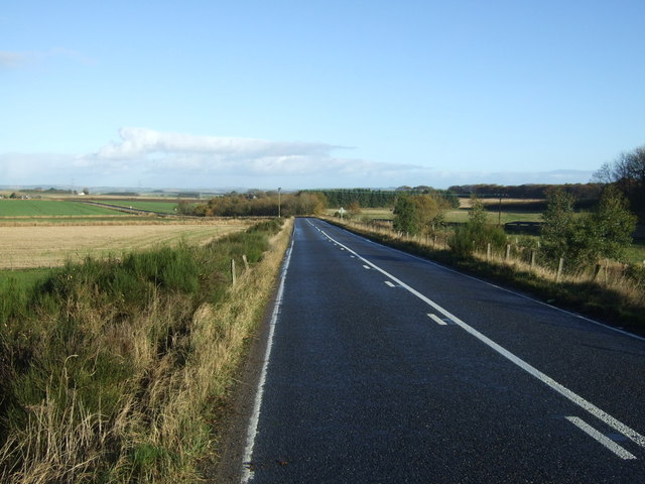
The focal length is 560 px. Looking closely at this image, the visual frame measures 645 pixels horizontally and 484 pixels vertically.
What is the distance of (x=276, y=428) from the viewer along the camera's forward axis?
17.2ft

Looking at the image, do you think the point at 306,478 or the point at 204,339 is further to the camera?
the point at 204,339

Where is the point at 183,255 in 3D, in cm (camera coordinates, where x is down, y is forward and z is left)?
(29, 1198, 296)

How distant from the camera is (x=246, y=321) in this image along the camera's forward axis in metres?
9.98

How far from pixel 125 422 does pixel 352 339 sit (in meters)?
5.05

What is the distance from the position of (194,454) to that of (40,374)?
1819mm

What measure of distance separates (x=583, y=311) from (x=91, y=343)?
1039 cm

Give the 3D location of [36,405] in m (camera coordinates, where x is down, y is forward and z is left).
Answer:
(1.33, 4.56, 2.32)

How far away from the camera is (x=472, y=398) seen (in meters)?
5.99

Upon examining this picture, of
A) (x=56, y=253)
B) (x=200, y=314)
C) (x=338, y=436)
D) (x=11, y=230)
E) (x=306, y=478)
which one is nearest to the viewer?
(x=306, y=478)

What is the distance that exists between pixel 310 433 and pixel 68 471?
6.69ft

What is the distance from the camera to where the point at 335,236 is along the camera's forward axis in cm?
5356

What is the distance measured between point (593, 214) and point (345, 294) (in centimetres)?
1451

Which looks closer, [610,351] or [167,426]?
[167,426]

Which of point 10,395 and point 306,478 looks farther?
point 10,395

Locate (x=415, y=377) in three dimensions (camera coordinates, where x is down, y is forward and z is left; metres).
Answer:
(1.65, 6.84, -1.14)

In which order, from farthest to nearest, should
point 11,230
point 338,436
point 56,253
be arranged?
point 11,230
point 56,253
point 338,436

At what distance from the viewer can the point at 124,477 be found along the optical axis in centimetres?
399

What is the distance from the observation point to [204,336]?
7.93 m

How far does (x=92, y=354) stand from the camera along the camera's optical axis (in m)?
5.62

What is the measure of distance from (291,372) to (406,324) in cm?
379

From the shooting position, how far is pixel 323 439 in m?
4.92

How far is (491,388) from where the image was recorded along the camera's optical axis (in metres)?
6.35
